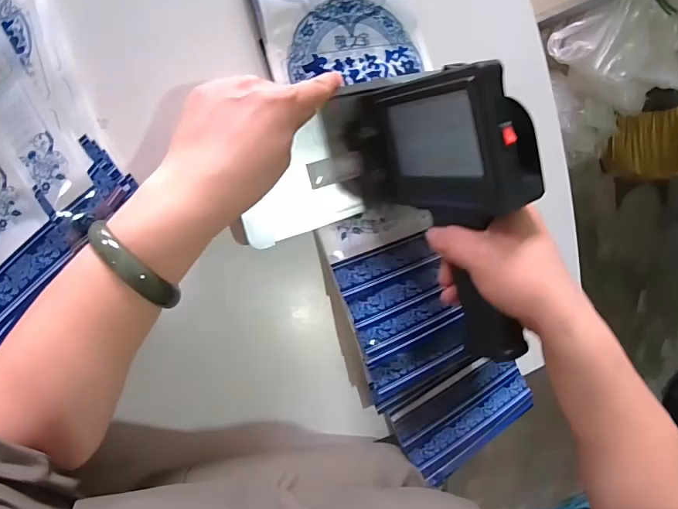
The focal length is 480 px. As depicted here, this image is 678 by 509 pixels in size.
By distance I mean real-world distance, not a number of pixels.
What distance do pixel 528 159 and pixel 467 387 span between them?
0.244 metres

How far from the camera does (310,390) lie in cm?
40.2

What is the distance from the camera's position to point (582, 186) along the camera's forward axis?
4.839ft

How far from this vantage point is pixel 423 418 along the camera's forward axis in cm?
41.2

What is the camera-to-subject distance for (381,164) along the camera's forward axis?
1.184 ft

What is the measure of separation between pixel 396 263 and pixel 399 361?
0.265 ft

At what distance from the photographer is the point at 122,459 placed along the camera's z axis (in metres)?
0.308

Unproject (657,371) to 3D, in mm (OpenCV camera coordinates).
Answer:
(1476, 565, 1803)

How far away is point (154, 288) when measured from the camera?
0.256 metres

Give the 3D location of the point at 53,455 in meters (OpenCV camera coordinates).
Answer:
(-0.161, 0.117, 0.218)

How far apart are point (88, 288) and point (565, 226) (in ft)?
1.569

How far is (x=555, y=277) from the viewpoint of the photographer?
0.915 feet

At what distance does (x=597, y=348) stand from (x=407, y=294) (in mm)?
165

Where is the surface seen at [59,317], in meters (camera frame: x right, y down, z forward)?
(-0.151, 0.036, 0.225)

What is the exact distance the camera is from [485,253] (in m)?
0.292

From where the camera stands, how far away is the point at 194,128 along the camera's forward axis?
276 mm

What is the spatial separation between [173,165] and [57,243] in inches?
3.54
